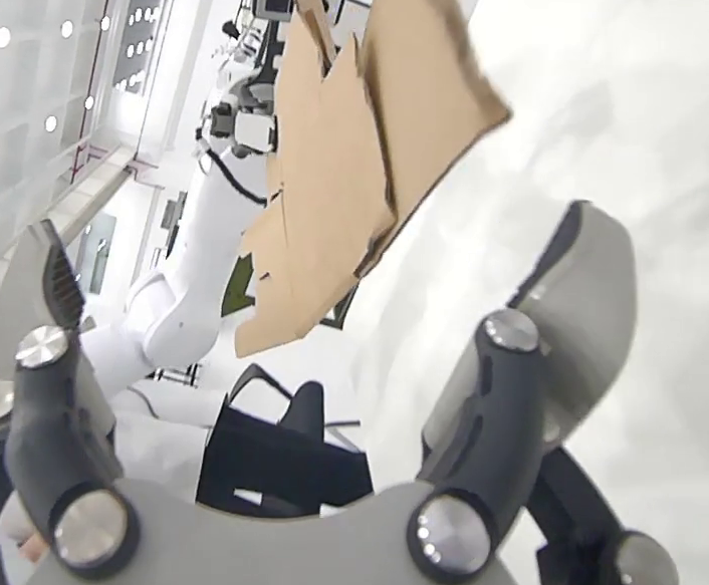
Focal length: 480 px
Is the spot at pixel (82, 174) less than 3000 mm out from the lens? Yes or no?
No.
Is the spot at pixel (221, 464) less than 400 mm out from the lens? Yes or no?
No.
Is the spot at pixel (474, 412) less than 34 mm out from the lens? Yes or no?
No.
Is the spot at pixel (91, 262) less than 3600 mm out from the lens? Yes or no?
No.
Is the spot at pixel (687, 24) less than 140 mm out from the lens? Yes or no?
No.
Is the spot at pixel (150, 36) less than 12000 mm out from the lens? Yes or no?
Yes.
